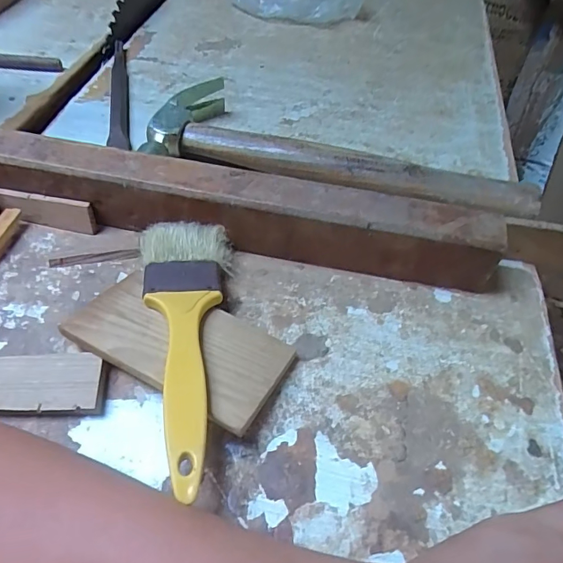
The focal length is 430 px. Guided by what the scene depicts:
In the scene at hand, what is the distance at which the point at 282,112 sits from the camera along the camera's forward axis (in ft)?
1.439

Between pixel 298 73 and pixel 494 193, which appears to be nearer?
pixel 494 193

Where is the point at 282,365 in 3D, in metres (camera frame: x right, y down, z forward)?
(0.000, 0.047, 0.239)

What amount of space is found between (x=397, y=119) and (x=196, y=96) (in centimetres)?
20.3

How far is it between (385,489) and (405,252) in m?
0.143

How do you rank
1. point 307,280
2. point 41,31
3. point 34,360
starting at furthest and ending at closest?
point 41,31
point 307,280
point 34,360

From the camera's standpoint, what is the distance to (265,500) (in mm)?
209

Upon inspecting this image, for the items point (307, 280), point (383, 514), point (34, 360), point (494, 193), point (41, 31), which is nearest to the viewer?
point (383, 514)

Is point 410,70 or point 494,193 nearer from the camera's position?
point 494,193

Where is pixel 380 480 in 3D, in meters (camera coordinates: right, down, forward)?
(0.050, 0.101, 0.218)

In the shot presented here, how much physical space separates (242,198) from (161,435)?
14.8 centimetres

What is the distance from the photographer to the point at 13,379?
22.8 cm

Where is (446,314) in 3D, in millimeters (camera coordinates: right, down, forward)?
(110, 22, 286)

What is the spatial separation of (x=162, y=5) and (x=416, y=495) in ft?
2.153

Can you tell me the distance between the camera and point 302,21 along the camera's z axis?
601mm

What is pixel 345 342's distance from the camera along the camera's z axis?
26.7 cm

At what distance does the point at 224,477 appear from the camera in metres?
0.215

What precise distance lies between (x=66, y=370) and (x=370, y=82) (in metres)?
0.438

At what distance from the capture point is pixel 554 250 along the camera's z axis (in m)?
1.536

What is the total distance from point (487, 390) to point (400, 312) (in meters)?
0.069

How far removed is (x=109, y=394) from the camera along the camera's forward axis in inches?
9.35

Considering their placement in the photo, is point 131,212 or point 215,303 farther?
point 131,212

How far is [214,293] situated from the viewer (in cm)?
25.9
